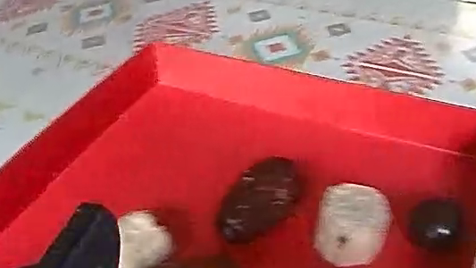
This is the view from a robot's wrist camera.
Input: For someone facing the lens head-on, which arm, left or right, could reach the white chunk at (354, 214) without crossing their body?
Output: left
Input: If someone accidentally deleted half the image and the white chunk survived, which half went, right or left?
Output: left
